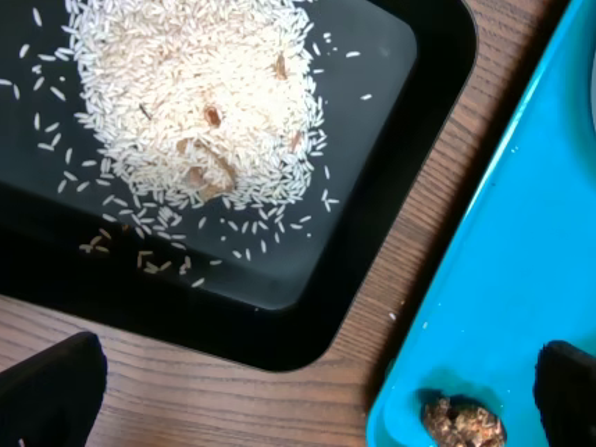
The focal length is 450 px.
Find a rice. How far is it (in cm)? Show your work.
Position in the image: (202, 115)
Opposite edges: (81, 77), (310, 77)
Apparent size = 310 − 81 = 229 px
Actual size ≈ 10.2 cm
Depth = focal length × actual size ÷ apparent size = 450 × 10.2 ÷ 229 = 20.0 cm
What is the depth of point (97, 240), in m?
0.219
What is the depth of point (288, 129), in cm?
21.9
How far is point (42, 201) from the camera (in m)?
0.210
